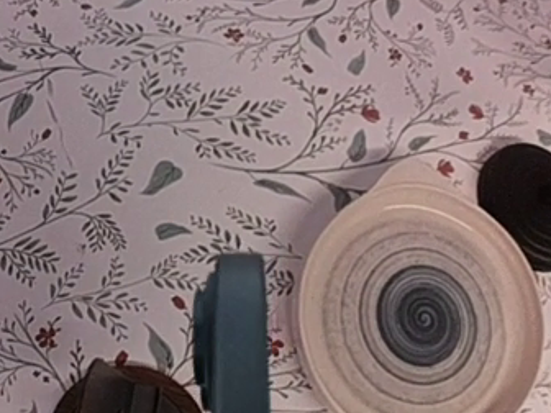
**Straight-line distance, the surface at (58, 43) to the phone near (235, 397)?
a) 20.4 cm
b) 39.6 cm**
b) 39.6 cm

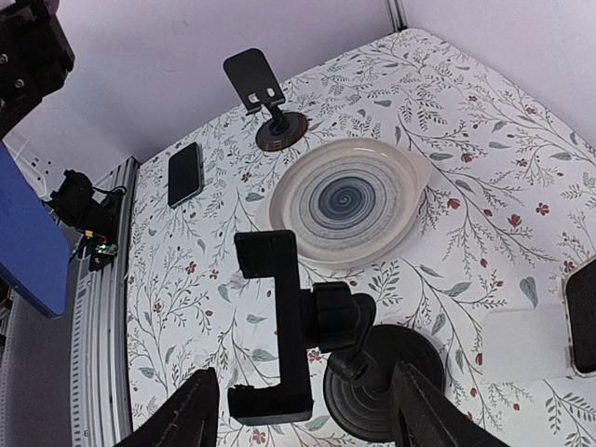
**Straight-line distance, the blue phone near (28, 242) to the clamp near (284, 326)?
a) 27.6 cm
b) 49.2 cm
c) 15.4 cm
d) 87.7 cm**
c) 15.4 cm

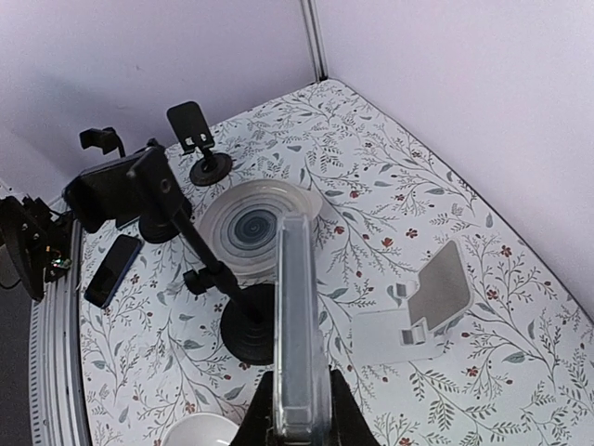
**Straight-line distance, the surface at (484, 83) to the tabletop near (390, 158)?
a) 5.8 cm
b) 22.4 cm
c) 14.3 cm
d) 9.1 cm**
b) 22.4 cm

